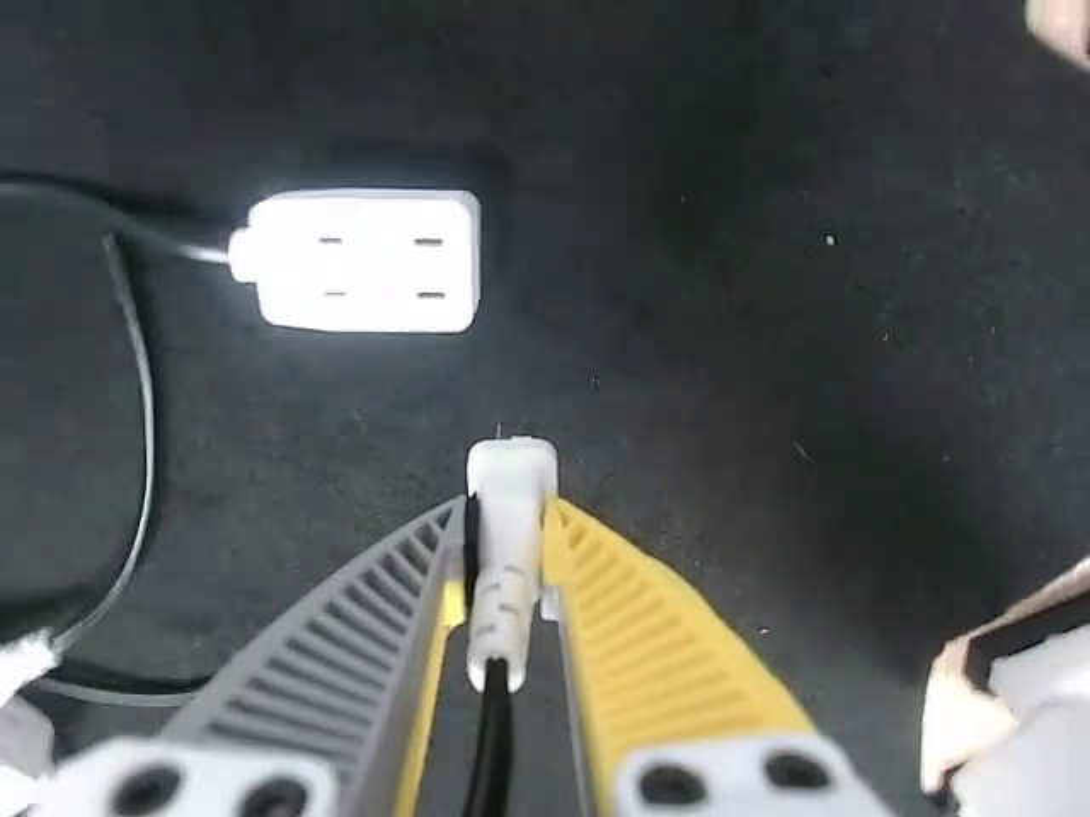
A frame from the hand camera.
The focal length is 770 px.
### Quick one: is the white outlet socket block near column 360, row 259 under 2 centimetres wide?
no

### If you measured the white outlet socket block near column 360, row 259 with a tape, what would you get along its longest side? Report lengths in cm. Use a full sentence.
Measured end to end, the white outlet socket block near column 360, row 259 is approximately 5.9 centimetres.

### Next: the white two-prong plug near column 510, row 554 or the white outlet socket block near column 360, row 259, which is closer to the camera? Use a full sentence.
Between the white two-prong plug near column 510, row 554 and the white outlet socket block near column 360, row 259, the one more in the foreground is the white two-prong plug.

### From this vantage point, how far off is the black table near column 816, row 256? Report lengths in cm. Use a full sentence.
The black table near column 816, row 256 is at a depth of 18.6 centimetres.

